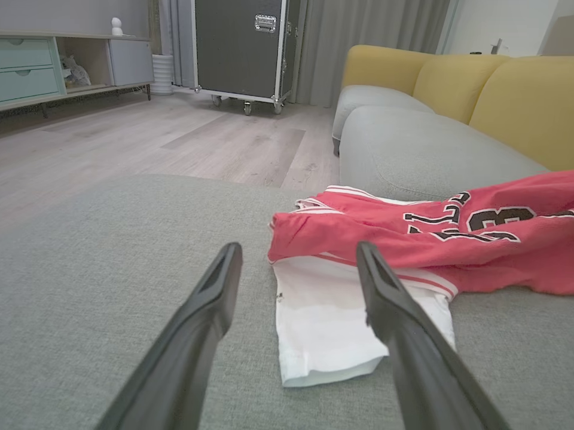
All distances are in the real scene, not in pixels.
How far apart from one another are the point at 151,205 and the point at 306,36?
347.9 cm

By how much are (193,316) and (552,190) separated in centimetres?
36.0

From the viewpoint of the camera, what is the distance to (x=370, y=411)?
0.153 m

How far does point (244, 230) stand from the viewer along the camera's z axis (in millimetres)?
301

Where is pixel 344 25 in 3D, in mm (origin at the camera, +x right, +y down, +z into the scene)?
(605, -2002, 3118)

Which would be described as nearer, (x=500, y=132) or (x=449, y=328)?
(x=449, y=328)

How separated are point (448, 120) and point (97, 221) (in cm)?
140.0

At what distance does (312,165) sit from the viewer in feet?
5.405

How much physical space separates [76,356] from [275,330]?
0.395ft

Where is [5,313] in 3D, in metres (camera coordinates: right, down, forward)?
(-0.193, 0.067, 0.196)

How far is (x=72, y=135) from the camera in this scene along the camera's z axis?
65.62 inches

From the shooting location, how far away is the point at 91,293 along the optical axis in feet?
0.704

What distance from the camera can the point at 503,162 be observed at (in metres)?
0.724

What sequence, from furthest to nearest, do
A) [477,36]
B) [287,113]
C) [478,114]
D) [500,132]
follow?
[287,113] → [477,36] → [478,114] → [500,132]

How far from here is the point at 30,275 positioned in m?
0.230

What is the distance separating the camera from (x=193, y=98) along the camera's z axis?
3.008m

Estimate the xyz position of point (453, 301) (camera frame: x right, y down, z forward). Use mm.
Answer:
(135, 70, 228)

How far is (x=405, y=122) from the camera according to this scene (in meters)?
1.063

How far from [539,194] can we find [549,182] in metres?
0.022

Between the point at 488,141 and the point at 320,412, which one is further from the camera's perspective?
the point at 488,141

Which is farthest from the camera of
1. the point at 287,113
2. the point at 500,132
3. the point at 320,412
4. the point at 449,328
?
the point at 287,113

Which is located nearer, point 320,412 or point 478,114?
point 320,412

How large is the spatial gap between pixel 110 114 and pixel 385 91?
6.516 feet
